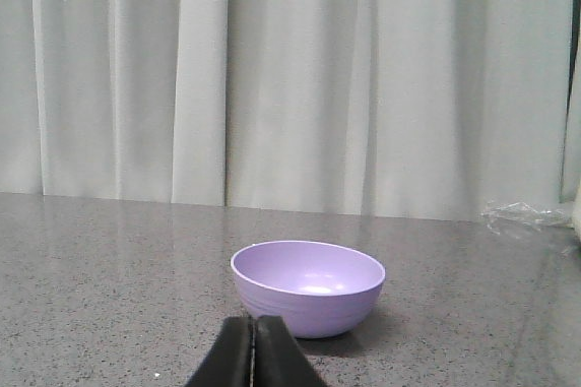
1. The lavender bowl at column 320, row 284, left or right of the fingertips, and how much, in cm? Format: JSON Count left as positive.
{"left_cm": -6.5}
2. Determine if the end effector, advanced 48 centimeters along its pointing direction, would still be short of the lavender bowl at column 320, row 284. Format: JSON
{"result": false}
